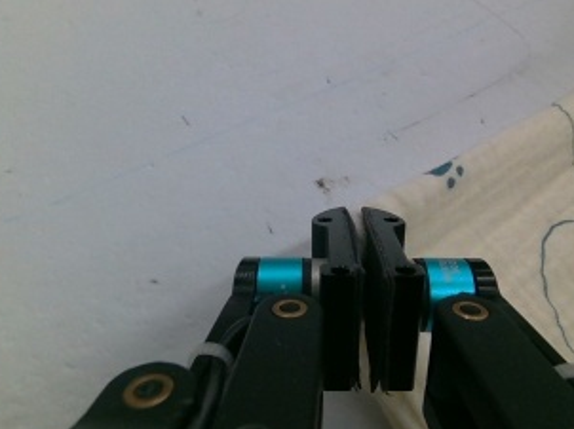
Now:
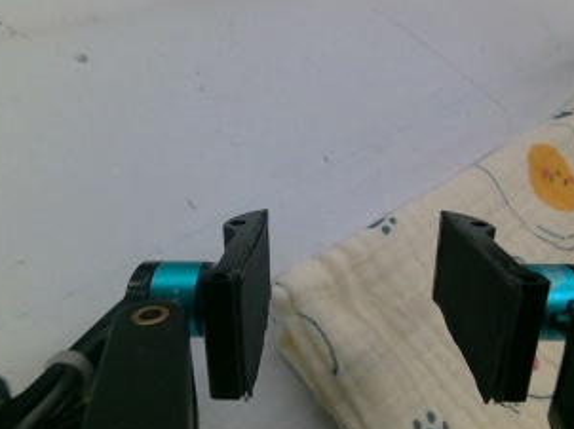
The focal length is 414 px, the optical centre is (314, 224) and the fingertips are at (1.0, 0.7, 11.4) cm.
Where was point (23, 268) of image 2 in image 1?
[11, 176]
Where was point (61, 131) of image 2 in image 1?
[53, 52]
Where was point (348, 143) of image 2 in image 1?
[353, 66]
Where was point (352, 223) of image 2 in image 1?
[355, 140]
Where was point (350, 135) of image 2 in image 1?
[355, 59]
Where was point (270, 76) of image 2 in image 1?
[271, 2]
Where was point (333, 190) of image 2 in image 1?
[336, 110]
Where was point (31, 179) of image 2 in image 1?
[21, 95]
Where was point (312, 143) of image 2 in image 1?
[314, 65]
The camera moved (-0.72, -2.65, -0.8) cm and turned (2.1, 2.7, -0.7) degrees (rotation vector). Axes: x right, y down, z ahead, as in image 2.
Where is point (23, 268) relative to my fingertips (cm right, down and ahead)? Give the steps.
Same point in image 1: (11, 176)
Lens distortion: small
With the camera's turn undone = (11, 176) rotated by (-2.1, -2.7, 0.7) degrees = (-18, 186)
Parallax in y = 186 − 268 = -82 px
Pixels from centre = 186 − 224 = -38 px
Depth = (focal length × move down − pixels from centre × move ahead) / parallax = (414 × (-2.65) − (-38) × (-0.8)) / (-82) = (-1097.1 − 30.4) / (-82) = -1127.5 / (-82) = 13.8 cm
Right of the camera = (x − centre x) × depth / focal length = (23 − 314) × 13.8 / 414 = -9.7 cm
Down from the camera = (y − centre y) × depth / focal length = (268 − 224) × 13.8 / 414 = 1.5 cm
From the fingertips = (right, down, depth) − fingertips = (-9.7, 1.5, 13.8) − (1.0, 0.7, 11.4) = (-10.7, 0.8, 2.4) cm
Would closing now pinch that exact spot? no
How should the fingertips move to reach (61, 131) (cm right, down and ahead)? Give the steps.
Same point in image 1: (53, 52)
Lens distortion: small
With the camera's turn undone = (53, 52) rotated by (-2.1, -2.7, 0.7) degrees = (31, 61)
Parallax in y = 61 − 131 = -70 px
Pixels from centre = 61 − 224 = -163 px
Depth = (focal length × move down − pixels from centre × move ahead) / parallax = (414 × (-2.65) − (-163) × (-0.8)) / (-70) = (-1097.1 − 130.4) / (-70) = -1227.5 / (-70) = 17.5 cm
Right of the camera = (x − centre x) × depth / focal length = (61 − 314) × 17.5 / 414 = -10.7 cm
Down from the camera = (y − centre y) × depth / focal length = (131 − 224) × 17.5 / 414 = -3.9 cm
From the fingertips = (right, down, depth) − fingertips = (-10.7, -3.9, 17.5) − (1.0, 0.7, 11.4) = (-11.7, -4.6, 6.1) cm
Would closing now pinch that exact spot? no
